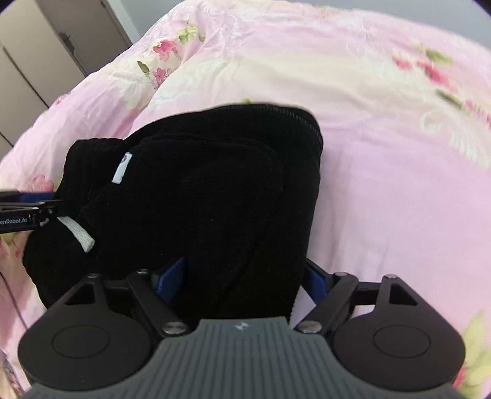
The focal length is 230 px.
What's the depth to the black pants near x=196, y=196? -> ~14.0 centimeters.
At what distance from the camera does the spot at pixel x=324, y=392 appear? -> ~3.4 centimeters.
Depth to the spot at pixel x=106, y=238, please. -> ~15.9 centimeters.
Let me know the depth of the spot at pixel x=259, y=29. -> ~36.1 centimeters.
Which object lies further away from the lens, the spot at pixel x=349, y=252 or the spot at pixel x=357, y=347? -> The spot at pixel x=349, y=252.
